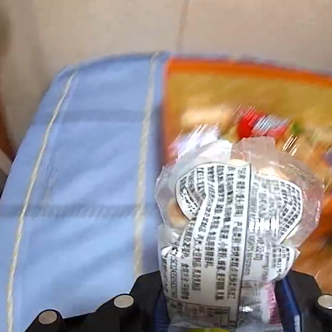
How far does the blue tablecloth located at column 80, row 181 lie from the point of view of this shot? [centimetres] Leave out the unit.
33.1
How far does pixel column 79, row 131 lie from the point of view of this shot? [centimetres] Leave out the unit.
38.3
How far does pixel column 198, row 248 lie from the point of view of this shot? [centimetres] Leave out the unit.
8.2
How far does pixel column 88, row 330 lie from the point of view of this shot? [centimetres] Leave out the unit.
6.9
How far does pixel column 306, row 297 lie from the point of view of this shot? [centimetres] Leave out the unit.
6.9
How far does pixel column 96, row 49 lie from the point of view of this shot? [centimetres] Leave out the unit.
46.3
